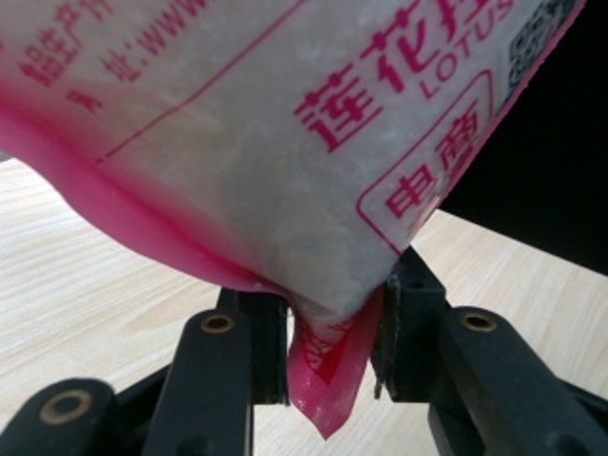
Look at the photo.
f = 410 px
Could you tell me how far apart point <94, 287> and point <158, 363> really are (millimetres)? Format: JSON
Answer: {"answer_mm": 65}
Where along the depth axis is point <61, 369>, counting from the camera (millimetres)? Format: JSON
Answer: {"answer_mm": 168}
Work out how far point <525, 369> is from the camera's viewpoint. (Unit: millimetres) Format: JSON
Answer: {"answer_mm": 62}
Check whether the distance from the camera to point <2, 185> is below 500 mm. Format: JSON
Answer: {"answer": true}
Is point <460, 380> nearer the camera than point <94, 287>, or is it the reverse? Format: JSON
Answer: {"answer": "point <460, 380>"}
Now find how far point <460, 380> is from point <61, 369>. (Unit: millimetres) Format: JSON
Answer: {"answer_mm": 166}
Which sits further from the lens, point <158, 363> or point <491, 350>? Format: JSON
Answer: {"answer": "point <158, 363>"}
